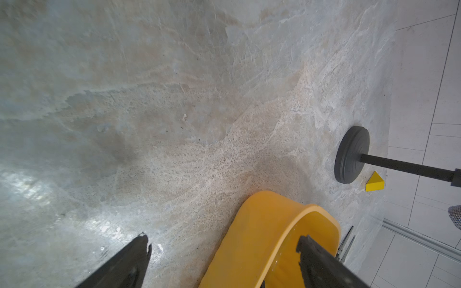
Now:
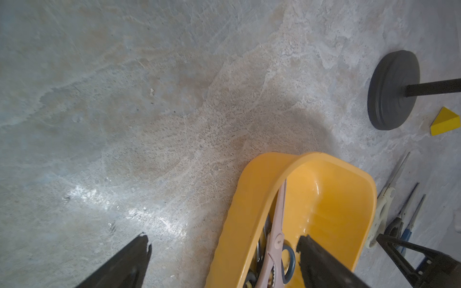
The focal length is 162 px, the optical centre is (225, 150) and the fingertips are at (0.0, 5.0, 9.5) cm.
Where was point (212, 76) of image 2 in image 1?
[238, 115]
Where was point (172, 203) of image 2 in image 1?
[172, 229]
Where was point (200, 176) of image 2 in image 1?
[205, 204]
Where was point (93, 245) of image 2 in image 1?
[75, 272]
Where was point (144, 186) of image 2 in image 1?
[151, 209]
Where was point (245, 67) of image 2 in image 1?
[263, 113]
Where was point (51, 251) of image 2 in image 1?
[18, 279]
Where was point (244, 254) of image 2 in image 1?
out of view
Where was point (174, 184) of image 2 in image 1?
[180, 210]
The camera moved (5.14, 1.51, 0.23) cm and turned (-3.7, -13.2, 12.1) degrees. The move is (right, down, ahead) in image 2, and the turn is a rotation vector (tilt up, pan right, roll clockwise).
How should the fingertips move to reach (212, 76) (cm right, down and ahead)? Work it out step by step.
Same point in image 1: (238, 115)
Lens distortion: small
Corrected for the turn = (238, 115) rotated by (3.7, 13.2, -12.1) degrees = (268, 96)
Shift in x = 268 - 212 = 56 px
Pixels from centre = 268 - 225 = 43 px
Depth = (focal length * move right - pixels from centre * move ahead) / shift = (162 * 5.14 - 43 * 0.23) / 56 = (832.68 - 9.89) / 56 = 822.79 / 56 = 14.7 cm
Right of the camera: about -1.1 cm
Down from the camera: about -6.3 cm
From the fingertips = (right, down, depth) - fingertips = (-1.1, -6.3, 14.7) - (0.0, 5.0, 9.5) = (-1.1, -11.3, 5.2) cm
Between the fingers? no
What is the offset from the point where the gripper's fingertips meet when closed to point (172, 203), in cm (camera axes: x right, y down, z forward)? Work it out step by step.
Same point in image 1: (172, 229)
Lens distortion: small
Corrected for the turn = (172, 229) rotated by (3.7, 13.2, -12.1) degrees = (227, 219)
Shift in x = 227 - 172 = 55 px
Pixels from centre = 227 - 225 = 2 px
Depth = (focal length * move right - pixels from centre * move ahead) / shift = (162 * 5.14 - 2 * 0.23) / 55 = (832.68 - 0.46) / 55 = 832.22 / 55 = 15.1 cm
Right of the camera: about -4.9 cm
Down from the camera: about 4.7 cm
From the fingertips = (right, down, depth) - fingertips = (-4.9, 4.7, 15.1) - (0.0, 5.0, 9.5) = (-4.9, -0.3, 5.6) cm
Between the fingers? no
